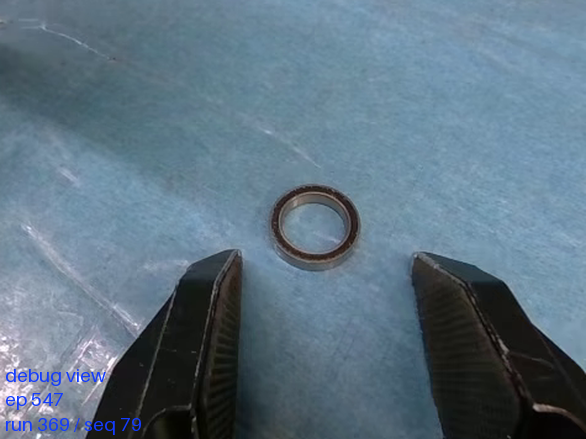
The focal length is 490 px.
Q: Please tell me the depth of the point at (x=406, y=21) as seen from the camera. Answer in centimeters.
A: ~15.3 centimetres
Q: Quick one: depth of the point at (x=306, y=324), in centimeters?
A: ~10.2 centimetres
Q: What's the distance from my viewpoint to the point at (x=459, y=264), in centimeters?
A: ~9.9 centimetres
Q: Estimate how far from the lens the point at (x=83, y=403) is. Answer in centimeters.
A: ~9.3 centimetres
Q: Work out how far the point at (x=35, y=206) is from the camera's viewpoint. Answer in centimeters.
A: ~11.3 centimetres
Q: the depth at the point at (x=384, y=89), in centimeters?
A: ~13.8 centimetres
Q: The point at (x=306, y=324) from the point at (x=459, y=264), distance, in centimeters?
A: ~3.3 centimetres
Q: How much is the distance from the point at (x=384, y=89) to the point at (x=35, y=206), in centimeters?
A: ~9.7 centimetres
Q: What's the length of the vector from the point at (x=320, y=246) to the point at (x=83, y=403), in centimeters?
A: ~5.9 centimetres
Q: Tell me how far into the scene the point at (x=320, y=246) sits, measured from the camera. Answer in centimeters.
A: ~11.1 centimetres
